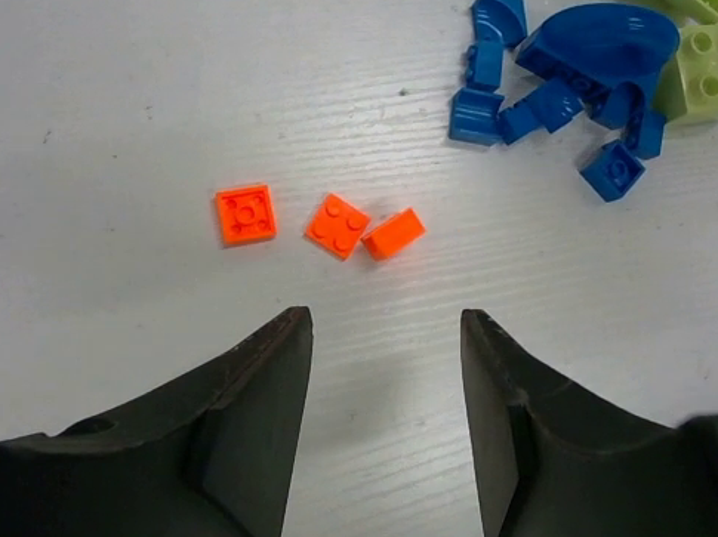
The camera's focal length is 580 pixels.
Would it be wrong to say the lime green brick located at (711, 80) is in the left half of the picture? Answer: yes
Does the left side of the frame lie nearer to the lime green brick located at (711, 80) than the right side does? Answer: no
